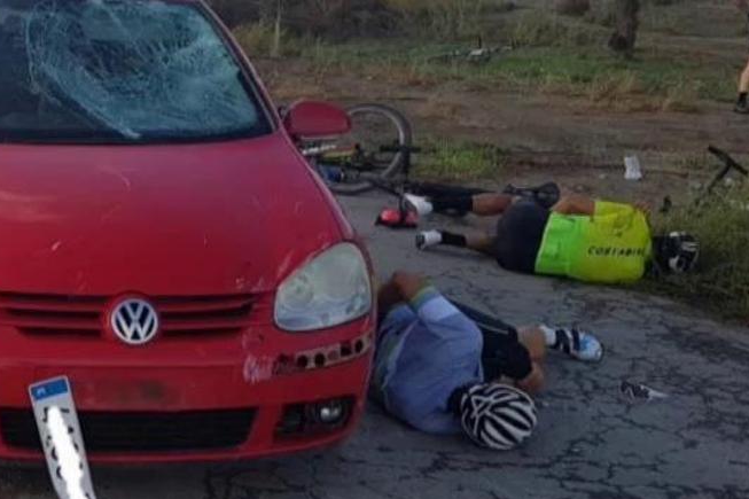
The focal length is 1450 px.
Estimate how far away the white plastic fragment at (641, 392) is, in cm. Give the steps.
Edges: (619, 387), (667, 398)
True size: about 19.9 cm
Size in the image = sqrt((667 - 619)^2 + (398 - 387)^2) = 49 px
Distance = focal length * true size / size in the image = 1450 * 19.9 / 49 = 588.9 cm
